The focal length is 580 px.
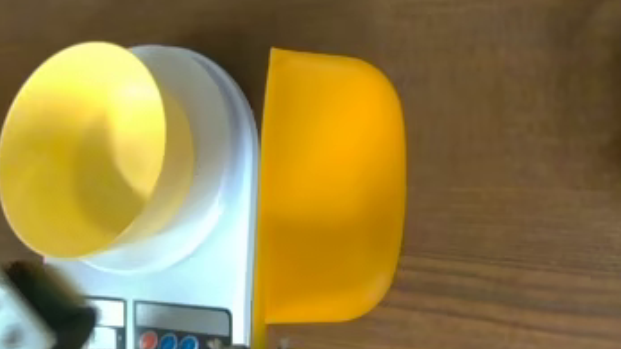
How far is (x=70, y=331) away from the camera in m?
0.232

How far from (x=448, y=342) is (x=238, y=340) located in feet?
0.367

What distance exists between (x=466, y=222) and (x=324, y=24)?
14.8 cm

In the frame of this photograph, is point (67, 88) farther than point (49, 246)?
Yes

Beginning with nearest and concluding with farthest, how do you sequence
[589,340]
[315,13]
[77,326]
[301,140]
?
[301,140] → [77,326] → [589,340] → [315,13]

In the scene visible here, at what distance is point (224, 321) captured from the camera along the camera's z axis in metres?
0.326

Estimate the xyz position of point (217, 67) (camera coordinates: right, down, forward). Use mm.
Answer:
(-58, -67, 357)

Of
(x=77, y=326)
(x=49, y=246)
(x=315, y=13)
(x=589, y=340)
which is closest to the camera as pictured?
(x=77, y=326)

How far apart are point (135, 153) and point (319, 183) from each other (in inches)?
10.49

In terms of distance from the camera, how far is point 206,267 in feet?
1.094

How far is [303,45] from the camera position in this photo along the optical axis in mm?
364

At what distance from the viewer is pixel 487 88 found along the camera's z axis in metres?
0.318

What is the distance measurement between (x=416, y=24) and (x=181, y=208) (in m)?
0.172

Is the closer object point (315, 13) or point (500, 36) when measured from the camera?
point (500, 36)

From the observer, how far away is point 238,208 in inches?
13.11

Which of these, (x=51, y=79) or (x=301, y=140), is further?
(x=51, y=79)

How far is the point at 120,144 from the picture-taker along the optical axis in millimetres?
350

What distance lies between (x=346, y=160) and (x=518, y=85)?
0.779ft

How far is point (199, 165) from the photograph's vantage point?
0.328m

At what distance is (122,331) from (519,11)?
0.296 metres

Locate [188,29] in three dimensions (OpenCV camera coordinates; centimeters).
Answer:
(-8.5, -10.1, 40.0)

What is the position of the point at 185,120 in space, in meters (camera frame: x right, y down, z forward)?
(-0.069, -0.030, 0.316)

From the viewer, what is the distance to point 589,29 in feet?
1.000
